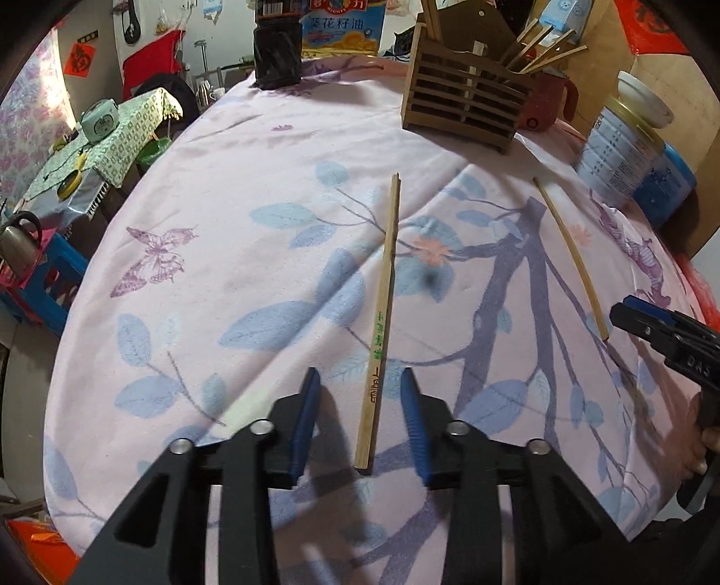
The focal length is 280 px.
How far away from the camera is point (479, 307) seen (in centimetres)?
16.3

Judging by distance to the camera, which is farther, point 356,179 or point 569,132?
point 569,132

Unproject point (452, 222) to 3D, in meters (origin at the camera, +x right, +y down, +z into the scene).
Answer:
(0.069, -0.065, 0.199)

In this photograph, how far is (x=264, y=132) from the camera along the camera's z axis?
0.801ft

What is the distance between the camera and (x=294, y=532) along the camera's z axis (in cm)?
9.2

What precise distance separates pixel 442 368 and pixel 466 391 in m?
0.019

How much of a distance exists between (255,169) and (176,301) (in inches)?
5.33

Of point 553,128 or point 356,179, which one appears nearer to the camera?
point 356,179

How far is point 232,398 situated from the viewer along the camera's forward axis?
0.120m

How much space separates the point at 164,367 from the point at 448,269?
182 millimetres

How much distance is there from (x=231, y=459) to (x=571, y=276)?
0.264 metres

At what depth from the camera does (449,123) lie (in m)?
0.264

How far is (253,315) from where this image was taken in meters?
0.143

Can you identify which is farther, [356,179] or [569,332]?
[356,179]

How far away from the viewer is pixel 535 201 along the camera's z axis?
0.240 metres

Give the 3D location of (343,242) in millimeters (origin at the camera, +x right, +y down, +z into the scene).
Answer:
(-12, -41, 175)

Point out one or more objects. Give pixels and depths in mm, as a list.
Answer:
- bench [203,270]: 153 mm

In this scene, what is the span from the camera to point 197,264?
155mm
